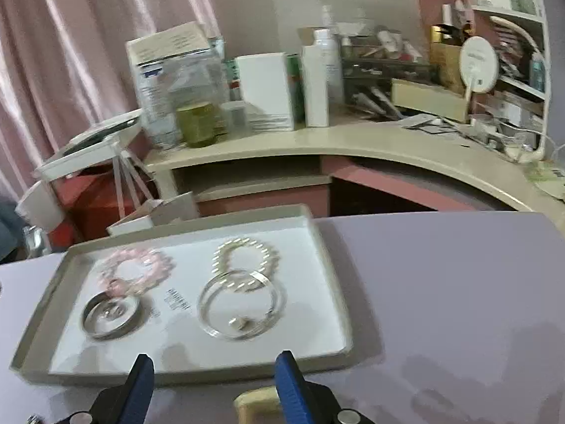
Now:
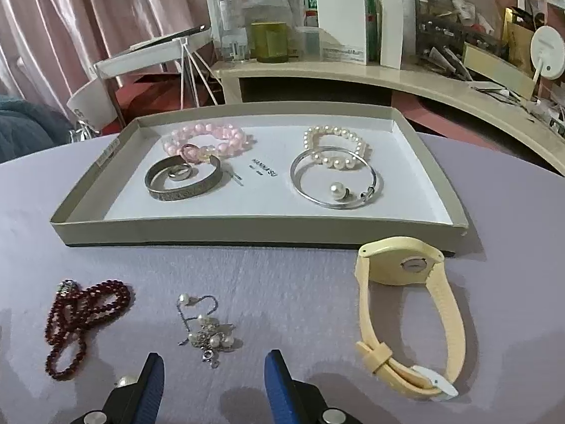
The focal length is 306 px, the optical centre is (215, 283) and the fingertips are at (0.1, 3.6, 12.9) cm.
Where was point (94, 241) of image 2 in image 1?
[48, 381]
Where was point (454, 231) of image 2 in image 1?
[336, 357]
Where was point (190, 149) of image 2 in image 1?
[116, 283]
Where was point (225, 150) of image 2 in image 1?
[146, 282]
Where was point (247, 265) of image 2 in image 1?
[162, 405]
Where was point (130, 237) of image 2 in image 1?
[75, 380]
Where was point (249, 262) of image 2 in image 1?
[163, 402]
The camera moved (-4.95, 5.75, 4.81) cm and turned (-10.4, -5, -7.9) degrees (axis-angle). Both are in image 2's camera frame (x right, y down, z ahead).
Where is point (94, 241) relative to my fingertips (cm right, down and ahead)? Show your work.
In image 1: (48, 381)
Lens distortion: too large to triangulate
Depth by eye ≈ 21.9 cm
Right of the camera ≈ -9.2 cm
Down from the camera ≈ -3.2 cm
From the fingertips = (right, down, depth) - fingertips = (-9.2, -3.2, 21.9) - (0.1, 3.6, 12.9) = (-9.3, -6.8, 9.0) cm
If I closed now, would that point be between the fingertips? no
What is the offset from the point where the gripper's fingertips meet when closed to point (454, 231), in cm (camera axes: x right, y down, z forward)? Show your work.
In image 1: (336, 357)
Lens distortion: too large to triangulate
Depth by eye ≈ 13.9 cm
Right of the camera ≈ 14.2 cm
Down from the camera ≈ -3.1 cm
From the fingertips = (right, down, depth) - fingertips = (14.2, -3.1, 13.9) - (0.1, 3.6, 12.9) = (14.1, -6.7, 1.0) cm
If I closed now, would that point be between the fingertips? no
